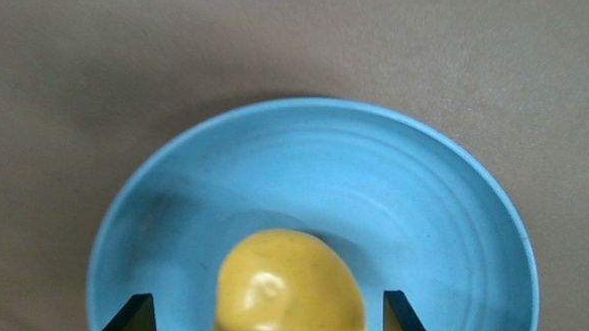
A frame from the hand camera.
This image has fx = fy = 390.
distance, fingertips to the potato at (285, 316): 1.0 inches
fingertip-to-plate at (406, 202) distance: 3.0 inches
